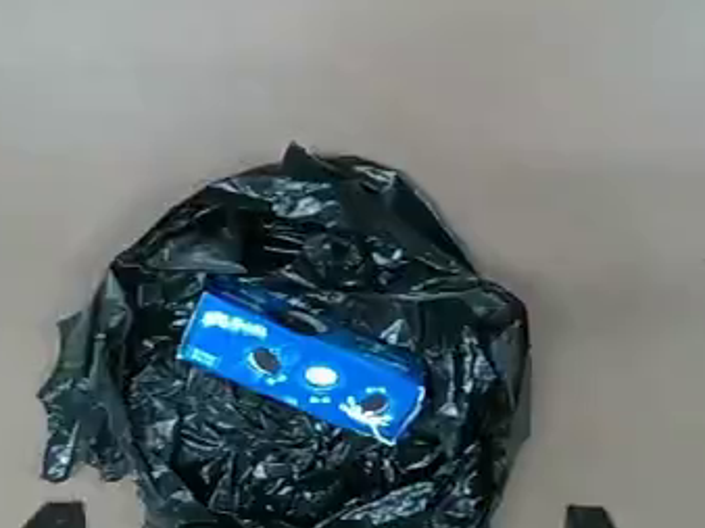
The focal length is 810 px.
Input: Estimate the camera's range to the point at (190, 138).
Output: 61.6 centimetres
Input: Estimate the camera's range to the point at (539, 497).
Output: 67.8 centimetres
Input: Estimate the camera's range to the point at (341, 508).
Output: 66.6 centimetres
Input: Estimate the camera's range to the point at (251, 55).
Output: 60.3 centimetres
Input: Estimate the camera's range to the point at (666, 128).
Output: 61.4 centimetres
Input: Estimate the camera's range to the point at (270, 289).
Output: 59.0 centimetres
